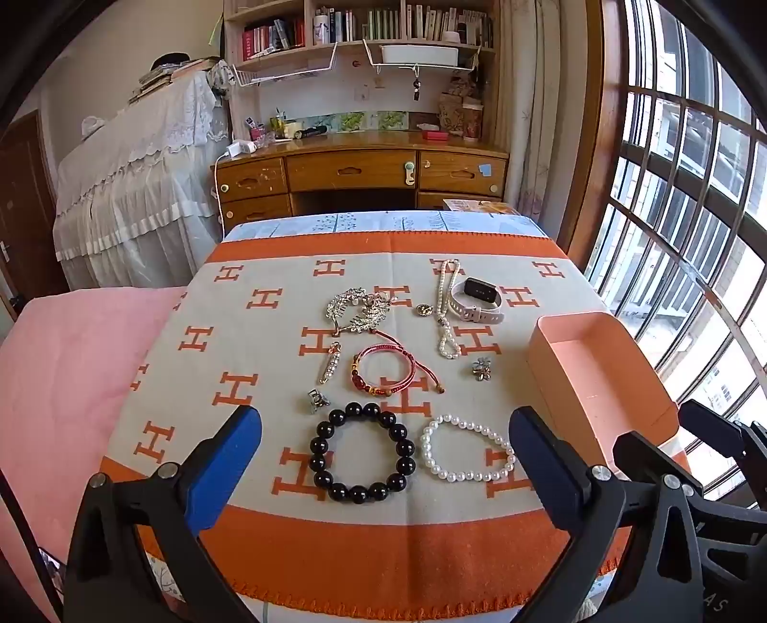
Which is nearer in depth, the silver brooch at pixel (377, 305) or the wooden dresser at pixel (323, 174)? When the silver brooch at pixel (377, 305) and the wooden dresser at pixel (323, 174) are compared by distance to the camera, the closer is the silver brooch.
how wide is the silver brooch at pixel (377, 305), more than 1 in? yep
